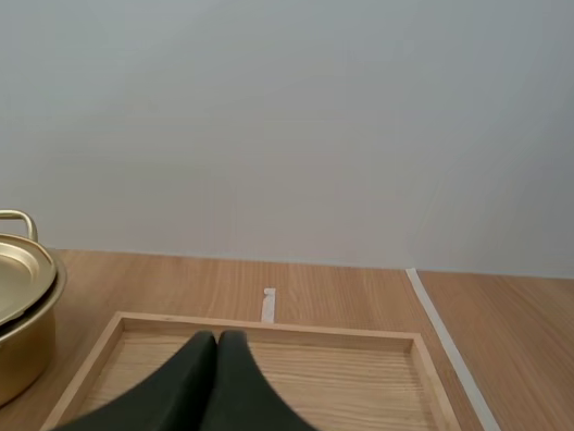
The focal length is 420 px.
Please verify whether the lens is less than 0.7 m from point (227, 306). Format: JSON
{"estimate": true}
At what distance from the camera does point (163, 204) appear (metres)? Format: JSON
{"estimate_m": 0.469}
I'd like to know the distance between point (35, 77) and point (296, 88). [metres] Format: JSON
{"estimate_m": 0.262}
Camera distance of point (3, 142) (metres)? Format: JSON
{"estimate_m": 0.441}
